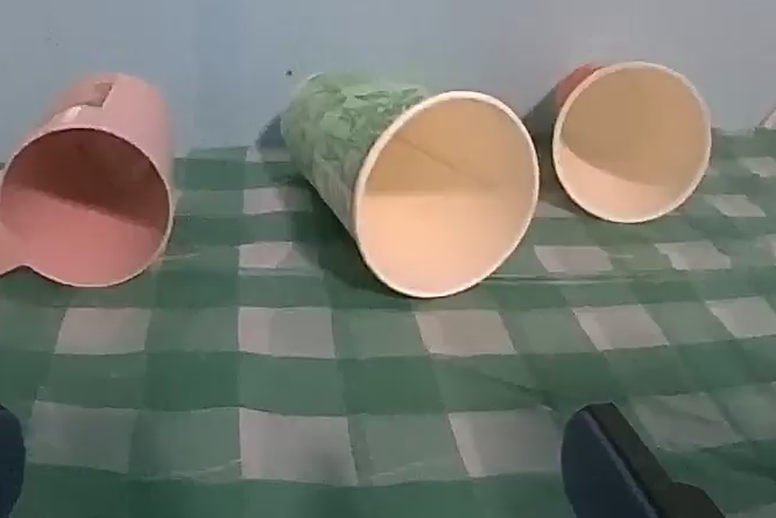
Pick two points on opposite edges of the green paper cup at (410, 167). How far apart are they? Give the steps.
Real size: about 7.9 cm
Endpoints: (340, 219), (500, 103)
Size in the image = sqrt((500 - 340)^2 + (219 - 103)^2) = 198 px
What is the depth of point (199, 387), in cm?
23.9
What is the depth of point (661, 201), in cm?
35.4
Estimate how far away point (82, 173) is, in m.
0.359
